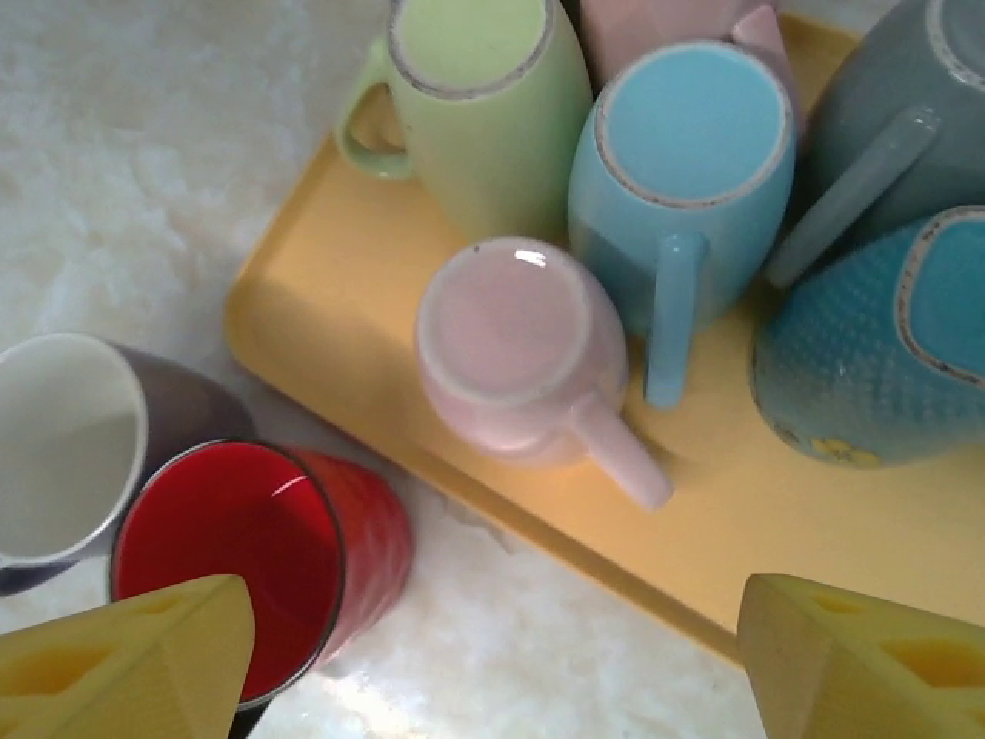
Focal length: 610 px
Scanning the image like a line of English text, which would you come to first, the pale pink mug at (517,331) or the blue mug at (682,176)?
the pale pink mug
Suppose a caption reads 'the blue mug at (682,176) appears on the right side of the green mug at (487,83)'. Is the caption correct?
yes
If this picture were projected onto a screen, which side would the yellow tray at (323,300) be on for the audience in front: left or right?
left
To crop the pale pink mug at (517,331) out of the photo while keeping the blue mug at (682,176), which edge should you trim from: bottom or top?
bottom
